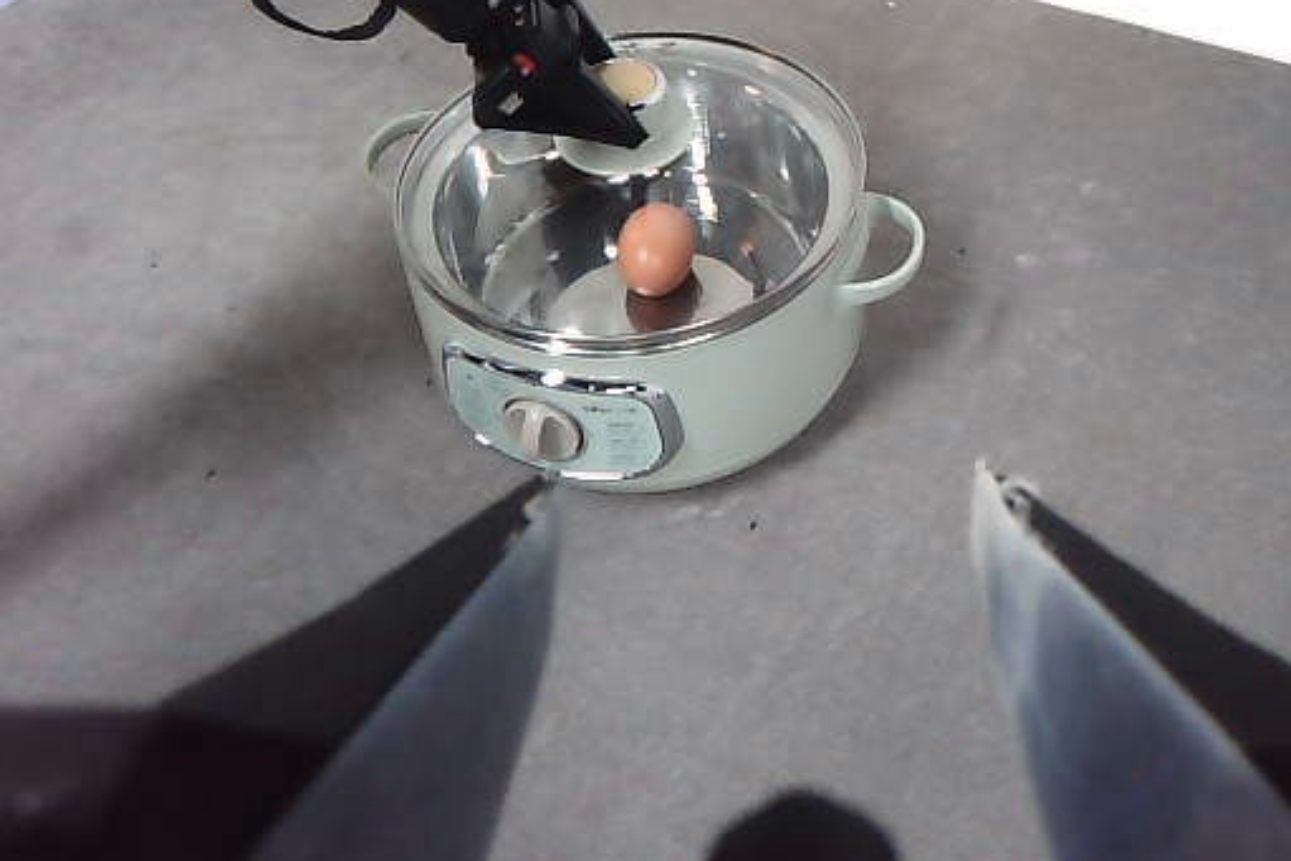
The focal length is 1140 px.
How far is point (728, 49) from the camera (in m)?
0.63
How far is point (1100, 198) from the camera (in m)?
0.75
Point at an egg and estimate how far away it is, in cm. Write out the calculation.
Location: (660, 243)
Edges: (651, 299), (660, 203)
Size in the image = √((660 − 651)² + (299 − 203)²) = 96 px
Real size ≈ 5.4 cm
Depth = focal length × real size / size in the image = 1140 × 5.4 / 96 = 64.1 cm
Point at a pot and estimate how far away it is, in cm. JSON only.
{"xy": [716, 402], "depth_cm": 54.1}
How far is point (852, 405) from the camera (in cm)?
64.6
